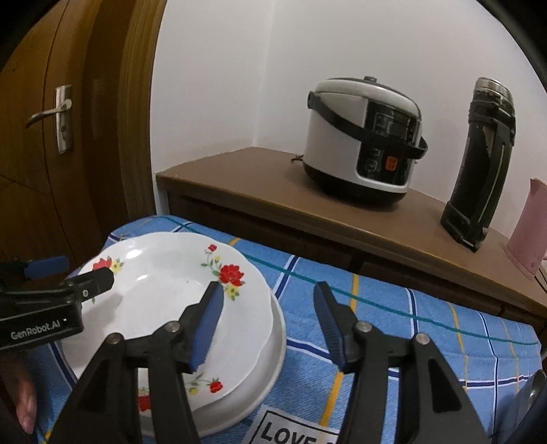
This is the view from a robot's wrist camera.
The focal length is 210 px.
- Measured from the camera, is pixel column 405, row 211 farther than pixel column 382, row 116? Write 1 for yes and 0 for no.
= 1
- For this image, is pixel column 257, row 99 less than 80 centimetres away from the camera? Write 1 for yes and 0 for no.
= 1
- Pixel column 333, row 262 or pixel column 381, row 339, which one's closer?
= pixel column 381, row 339
